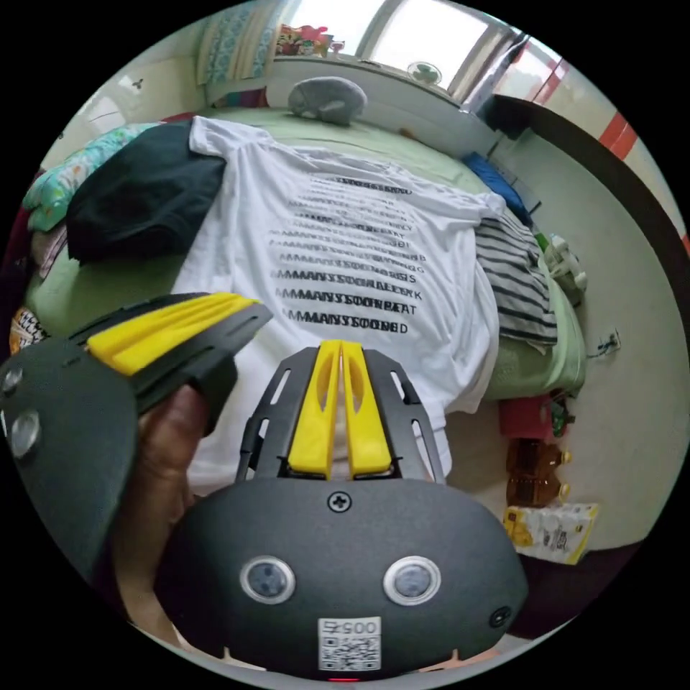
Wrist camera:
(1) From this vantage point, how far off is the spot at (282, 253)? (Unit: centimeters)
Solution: 24.9 centimeters
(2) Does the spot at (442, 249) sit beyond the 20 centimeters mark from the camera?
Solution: yes
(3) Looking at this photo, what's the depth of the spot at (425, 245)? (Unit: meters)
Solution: 0.321 meters
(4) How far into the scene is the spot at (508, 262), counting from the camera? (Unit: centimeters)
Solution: 30.8 centimeters
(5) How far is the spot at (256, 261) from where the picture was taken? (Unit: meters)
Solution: 0.234 meters
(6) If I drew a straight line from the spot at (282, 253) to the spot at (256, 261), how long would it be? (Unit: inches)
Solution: 1.5 inches
